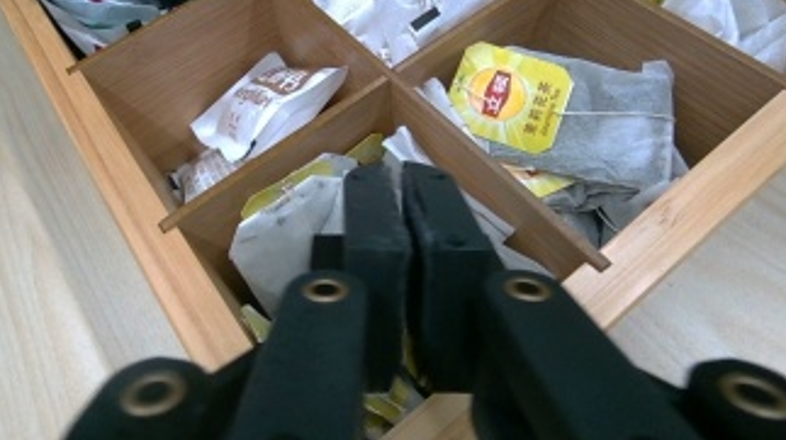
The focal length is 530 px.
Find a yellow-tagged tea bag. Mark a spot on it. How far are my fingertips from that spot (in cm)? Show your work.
Where the fingertips would meet: at (388, 210), depth ≈ 11.2 cm
Yellow-tagged tea bag: at (509, 88), depth ≈ 15.1 cm
Forward = object depth - fingertip depth = 15.1 - 11.2 = 3.9 cm
Right of the fingertips ≈ 3.8 cm
Down from the fingertips ≈ -3.2 cm
Distance = sqrt(forward^2 + right^2 + down^2) = sqrt(3.9^2 + 3.8^2 + (-3.2)^2) = 6.3 cm
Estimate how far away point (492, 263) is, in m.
0.077
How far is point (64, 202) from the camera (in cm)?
22.9
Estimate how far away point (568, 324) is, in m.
0.062
